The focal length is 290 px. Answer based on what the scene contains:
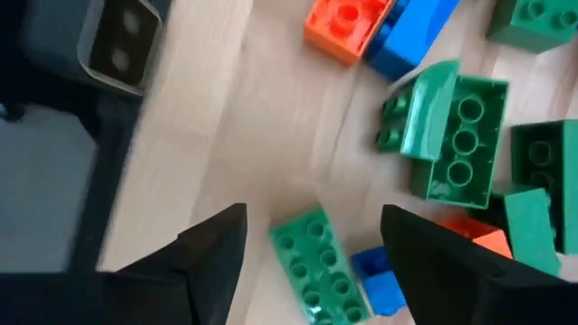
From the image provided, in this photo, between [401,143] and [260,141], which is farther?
[260,141]

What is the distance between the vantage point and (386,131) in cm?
15.7

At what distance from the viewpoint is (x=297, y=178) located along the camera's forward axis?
0.167 meters

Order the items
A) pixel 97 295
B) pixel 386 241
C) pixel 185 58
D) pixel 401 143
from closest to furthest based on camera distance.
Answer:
pixel 97 295 < pixel 386 241 < pixel 401 143 < pixel 185 58

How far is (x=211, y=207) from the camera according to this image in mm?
168

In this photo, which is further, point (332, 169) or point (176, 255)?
point (332, 169)

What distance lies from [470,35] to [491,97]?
0.141ft

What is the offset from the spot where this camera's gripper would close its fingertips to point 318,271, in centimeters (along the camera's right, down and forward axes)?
(0.3, 3.6, 3.8)

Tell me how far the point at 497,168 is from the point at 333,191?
3.65 inches

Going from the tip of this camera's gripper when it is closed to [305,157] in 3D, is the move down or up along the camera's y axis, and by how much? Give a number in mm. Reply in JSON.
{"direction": "up", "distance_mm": 22}

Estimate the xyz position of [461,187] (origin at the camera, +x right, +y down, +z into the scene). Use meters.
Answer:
(0.086, 0.012, 0.146)

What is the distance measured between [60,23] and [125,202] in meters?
0.095

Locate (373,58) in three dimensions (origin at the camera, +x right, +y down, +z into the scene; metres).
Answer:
(0.043, -0.055, 0.151)

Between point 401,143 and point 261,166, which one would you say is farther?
point 261,166

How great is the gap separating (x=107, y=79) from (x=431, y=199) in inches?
6.44

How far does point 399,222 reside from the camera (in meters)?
0.092

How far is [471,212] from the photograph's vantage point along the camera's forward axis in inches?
6.29

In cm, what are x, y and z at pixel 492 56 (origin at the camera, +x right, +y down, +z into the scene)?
(11.3, -6.0, 16.2)

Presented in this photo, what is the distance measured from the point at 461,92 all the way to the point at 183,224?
0.538 ft

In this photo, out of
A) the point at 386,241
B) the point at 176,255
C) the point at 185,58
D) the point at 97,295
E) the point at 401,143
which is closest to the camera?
the point at 97,295

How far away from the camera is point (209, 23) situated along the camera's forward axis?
0.161 m

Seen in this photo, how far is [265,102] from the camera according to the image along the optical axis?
0.545 feet

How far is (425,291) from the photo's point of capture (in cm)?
7.9

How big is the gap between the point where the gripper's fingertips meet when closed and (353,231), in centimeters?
6.7

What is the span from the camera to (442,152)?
0.469 ft

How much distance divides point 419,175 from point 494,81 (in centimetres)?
5.7

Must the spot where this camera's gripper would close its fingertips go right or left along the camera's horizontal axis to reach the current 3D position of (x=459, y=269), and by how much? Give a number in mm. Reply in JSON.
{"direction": "right", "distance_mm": 28}
